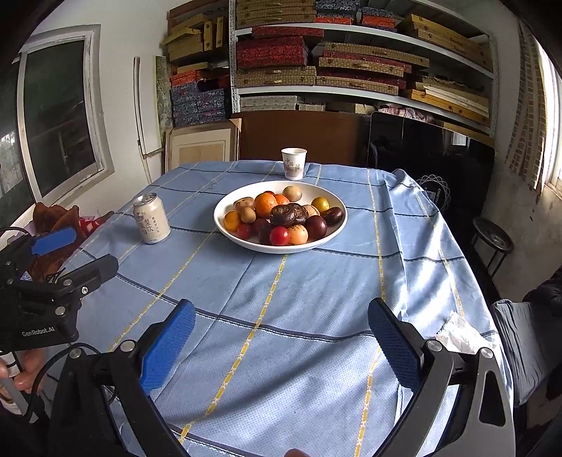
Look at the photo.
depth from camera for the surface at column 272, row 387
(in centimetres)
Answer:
Somewhere near 18.7 cm.
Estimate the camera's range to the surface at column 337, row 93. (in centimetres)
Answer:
Somewhere near 110.4 cm.
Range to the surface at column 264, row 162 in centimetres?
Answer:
I'd estimate 73.8 cm.
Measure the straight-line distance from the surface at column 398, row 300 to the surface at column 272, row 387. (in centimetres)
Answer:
I get 19.5 cm.
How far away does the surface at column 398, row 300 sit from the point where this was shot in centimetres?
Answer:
25.4 cm or so.
